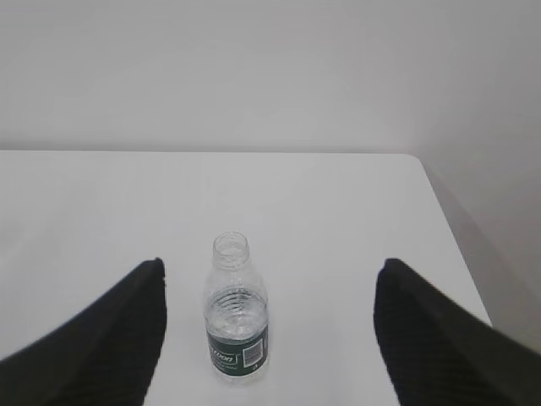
Prompt: Set the gripper width for the bottle: how wide is it? Use centimeters.
Response: 6

Prompt: Please tell me the depth of the bottle as seen from the camera. Use centimeters.
Response: 36

